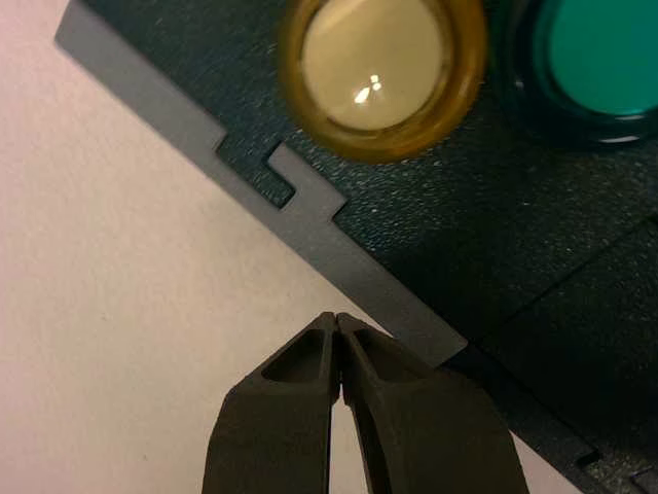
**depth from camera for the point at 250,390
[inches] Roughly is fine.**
Roughly 3 inches

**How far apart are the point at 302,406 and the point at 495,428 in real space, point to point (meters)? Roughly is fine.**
Roughly 0.03 meters

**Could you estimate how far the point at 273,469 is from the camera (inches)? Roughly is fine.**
Roughly 3 inches

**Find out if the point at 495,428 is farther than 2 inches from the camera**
Yes

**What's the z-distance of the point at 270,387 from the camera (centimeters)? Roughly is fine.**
Roughly 8 centimeters

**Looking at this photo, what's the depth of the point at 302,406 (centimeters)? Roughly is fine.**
Roughly 8 centimeters

